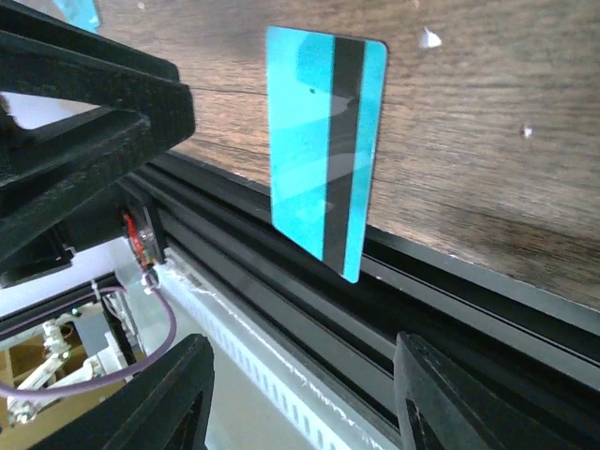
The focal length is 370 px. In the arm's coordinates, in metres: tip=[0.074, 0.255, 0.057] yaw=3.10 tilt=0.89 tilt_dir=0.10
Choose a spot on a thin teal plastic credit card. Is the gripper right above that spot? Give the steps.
Thin teal plastic credit card: pixel (323, 77)
Going straight down, the gripper lands at: (433, 270)
Gap right in the image ≈ -0.043 m
Gap up in the image ≈ 0.058 m
Image right, in the arm's axes = (cos(yaw), sin(yaw)) = (cos(3.10), sin(3.10)) = (-0.999, 0.042)
Image up, in the arm's axes = (-sin(yaw), cos(yaw)) = (-0.042, -0.999)
Move = gap right × image right + gap up × image up = -0.043 × (-0.999, 0.042) + 0.058 × (-0.042, -0.999) = (0.041, -0.060) m
New position = tip + move = (0.074, 0.255) + (0.041, -0.060) = (0.115, 0.195) m
Distance to move = √(0.041² + (-0.060)²) = 0.073 m
Lined up (within 0.02 m)? 0.073 ≥ 0.02, so no
